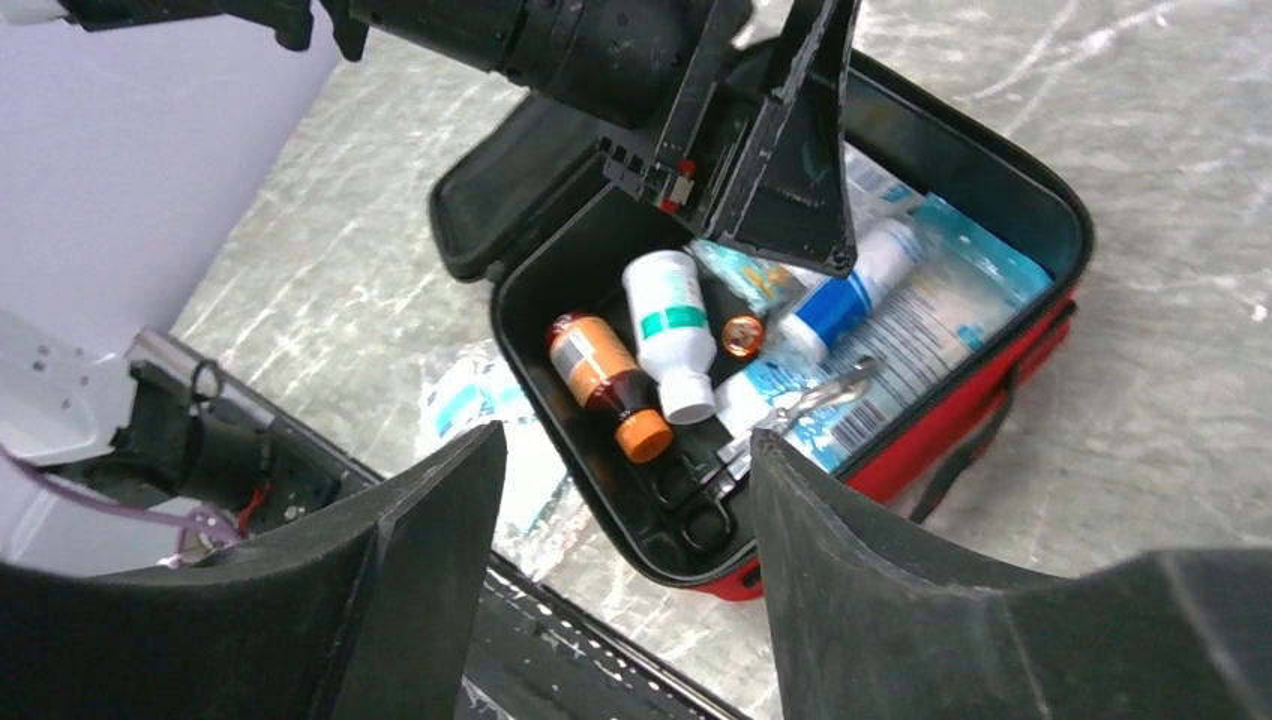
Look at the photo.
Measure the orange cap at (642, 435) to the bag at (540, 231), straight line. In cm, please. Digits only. 13.6
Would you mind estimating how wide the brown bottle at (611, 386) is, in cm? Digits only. 4.0
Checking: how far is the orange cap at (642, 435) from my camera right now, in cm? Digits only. 36.4
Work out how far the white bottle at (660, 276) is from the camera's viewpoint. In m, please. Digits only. 0.388
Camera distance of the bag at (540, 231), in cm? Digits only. 39.0
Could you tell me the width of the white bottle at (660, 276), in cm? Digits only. 4.2
